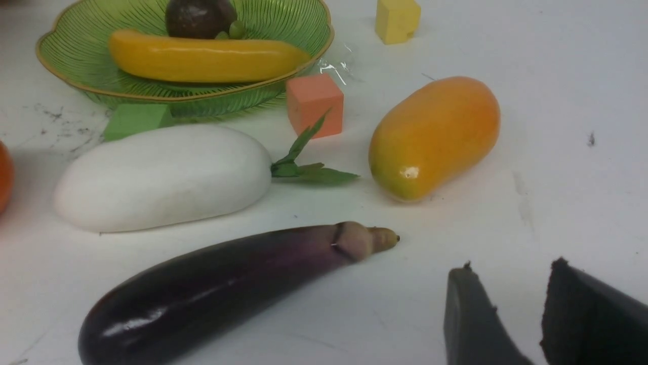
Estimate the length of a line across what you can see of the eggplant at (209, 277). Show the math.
Physical span ~ 4.1 cm
Endpoints: (195, 251), (236, 326)
Span in pixels = sqrt((236 - 195)**2 + (326 - 251)**2) = 85 px
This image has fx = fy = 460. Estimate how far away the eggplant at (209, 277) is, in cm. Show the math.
Distance from the camera = focal length * physical span / span in pixels = 460 * 4.1 / 85 = 22.2 cm
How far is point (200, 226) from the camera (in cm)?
28.8
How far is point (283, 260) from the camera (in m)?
0.227
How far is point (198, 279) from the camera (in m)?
0.206
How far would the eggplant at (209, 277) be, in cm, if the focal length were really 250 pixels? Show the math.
Distance from the camera = focal length * physical span / span in pixels = 250 * 4.1 / 85 = 12.1 cm
